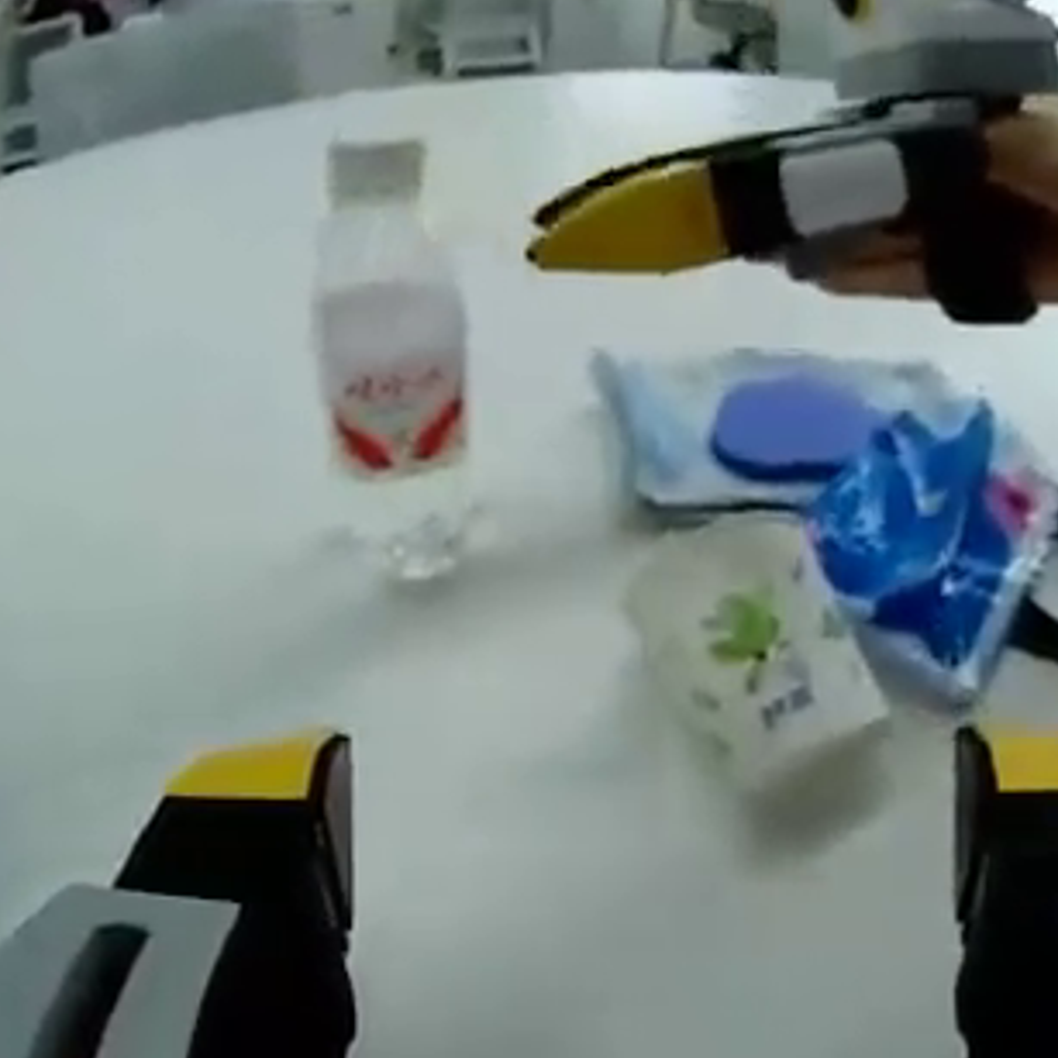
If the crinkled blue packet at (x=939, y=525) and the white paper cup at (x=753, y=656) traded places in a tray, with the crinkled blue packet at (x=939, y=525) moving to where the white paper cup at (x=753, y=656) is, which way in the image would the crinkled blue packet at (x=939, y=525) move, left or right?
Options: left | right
left
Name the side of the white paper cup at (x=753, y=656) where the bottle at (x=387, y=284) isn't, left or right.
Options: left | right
right
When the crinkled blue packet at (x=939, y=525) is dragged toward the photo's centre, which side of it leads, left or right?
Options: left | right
left
